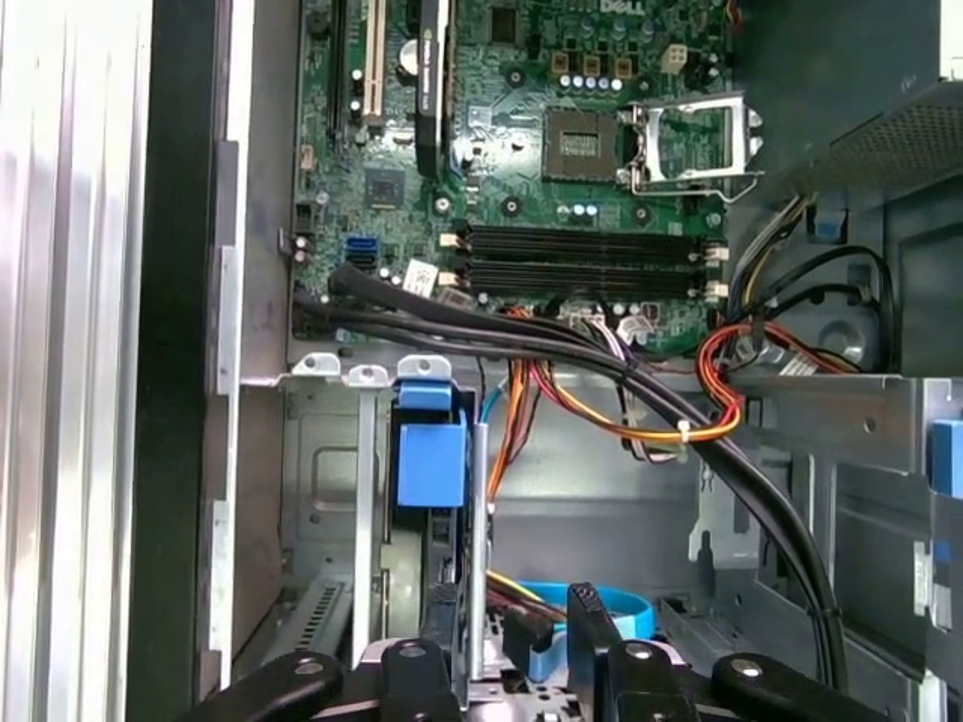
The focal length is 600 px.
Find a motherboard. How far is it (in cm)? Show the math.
Position in the image: (479, 143)
Edges: (298, 154), (684, 176)
Apparent span = √((684 − 298)² + (176 − 154)²) = 387 px
Actual span ≈ 21.8 cm
Depth = focal length × actual span ÷ apparent span = 600 × 21.8 ÷ 387 = 33.8 cm
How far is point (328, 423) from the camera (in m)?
0.341
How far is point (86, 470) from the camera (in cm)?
33.5
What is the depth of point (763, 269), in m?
0.343
